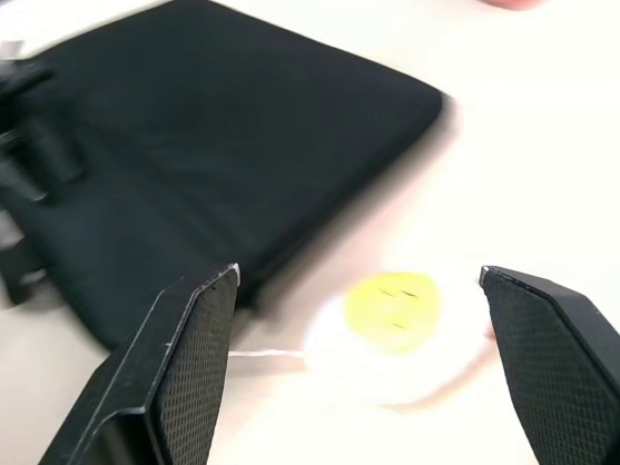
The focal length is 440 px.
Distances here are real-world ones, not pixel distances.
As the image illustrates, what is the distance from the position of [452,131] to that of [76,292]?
262 millimetres

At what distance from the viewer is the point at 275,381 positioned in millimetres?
208

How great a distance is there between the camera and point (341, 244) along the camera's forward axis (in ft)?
0.85

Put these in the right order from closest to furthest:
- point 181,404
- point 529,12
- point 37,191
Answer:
point 181,404 → point 37,191 → point 529,12

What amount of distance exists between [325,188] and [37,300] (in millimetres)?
189

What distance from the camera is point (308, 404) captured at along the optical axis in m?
0.20

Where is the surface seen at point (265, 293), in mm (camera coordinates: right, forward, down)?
(-25, 244, 34)

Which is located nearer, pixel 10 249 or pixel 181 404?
pixel 181 404

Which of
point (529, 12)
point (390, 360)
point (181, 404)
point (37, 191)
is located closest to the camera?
point (181, 404)

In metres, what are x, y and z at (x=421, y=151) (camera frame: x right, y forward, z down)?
(0.077, 0.302, -0.056)

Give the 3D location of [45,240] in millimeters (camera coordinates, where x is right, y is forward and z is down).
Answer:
(-155, 258, 5)

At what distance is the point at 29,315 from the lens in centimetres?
26.2

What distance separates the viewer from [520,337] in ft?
0.27

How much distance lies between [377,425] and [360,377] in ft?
0.07

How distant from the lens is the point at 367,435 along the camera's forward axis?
18.5cm

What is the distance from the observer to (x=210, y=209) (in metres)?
0.25

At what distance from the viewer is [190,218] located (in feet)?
0.81

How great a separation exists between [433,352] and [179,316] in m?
0.16

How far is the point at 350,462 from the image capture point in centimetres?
18.0

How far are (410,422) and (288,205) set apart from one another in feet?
0.41

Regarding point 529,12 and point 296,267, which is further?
point 529,12

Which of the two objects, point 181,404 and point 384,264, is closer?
point 181,404
